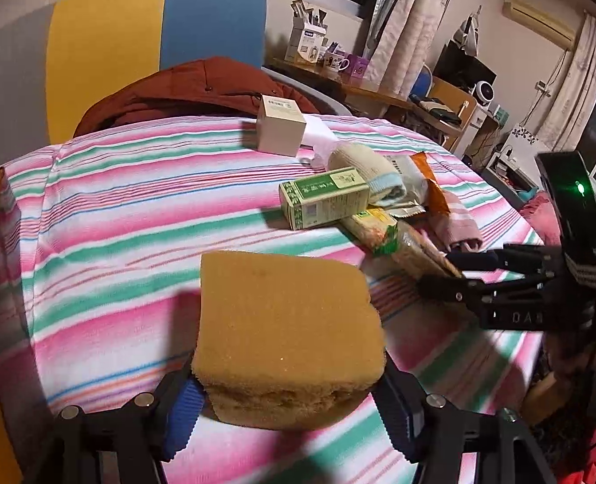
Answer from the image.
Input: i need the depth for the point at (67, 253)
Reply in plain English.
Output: From the viewpoint of this photo, the point at (67, 253) is 14.6 cm away.
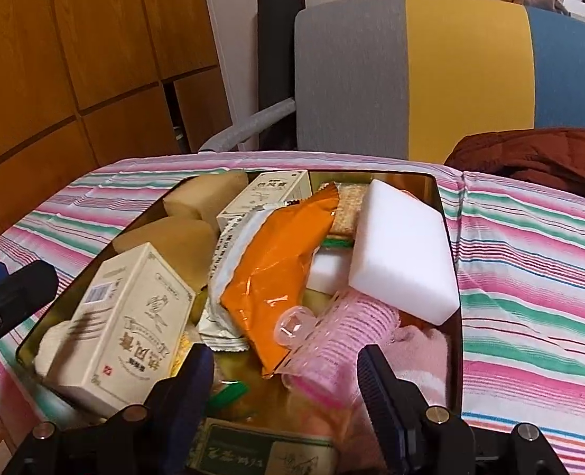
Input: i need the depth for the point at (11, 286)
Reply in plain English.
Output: From the viewpoint of this photo, the point at (11, 286) is 8.7 cm away.
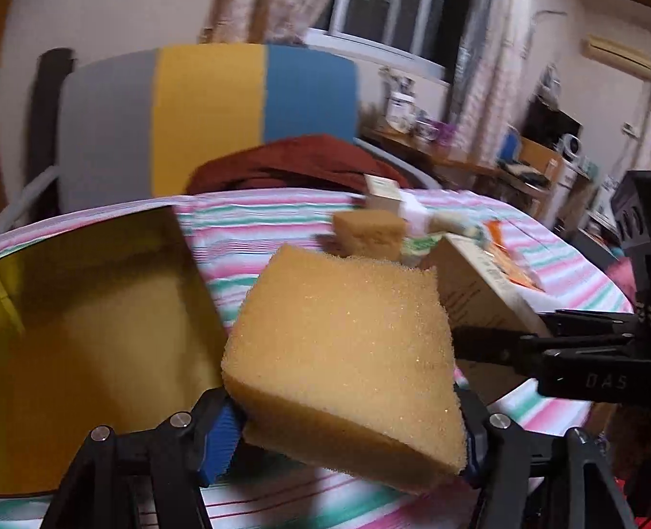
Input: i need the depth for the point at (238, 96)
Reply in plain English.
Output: From the viewpoint of this photo, the point at (238, 96) is 83.5 cm away.
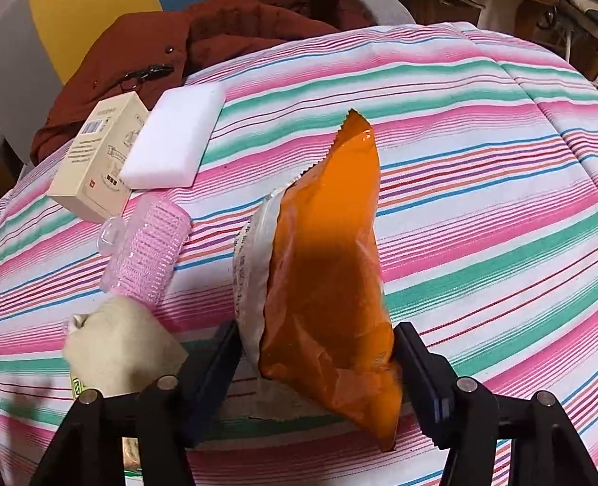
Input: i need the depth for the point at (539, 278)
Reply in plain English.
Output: From the viewpoint of this photo, the point at (539, 278) is 12.6 cm away.
